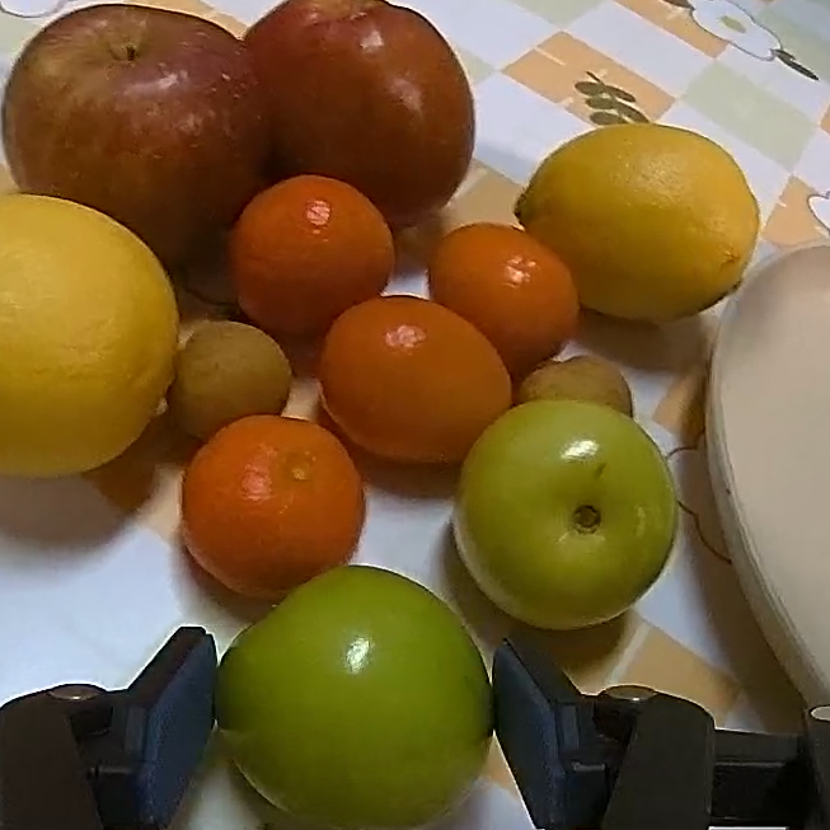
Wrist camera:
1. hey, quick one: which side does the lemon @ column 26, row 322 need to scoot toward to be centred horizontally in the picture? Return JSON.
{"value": "right"}
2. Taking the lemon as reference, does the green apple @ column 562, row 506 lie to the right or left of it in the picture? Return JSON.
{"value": "right"}
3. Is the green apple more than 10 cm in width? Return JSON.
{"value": false}
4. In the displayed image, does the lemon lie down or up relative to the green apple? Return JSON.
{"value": "up"}
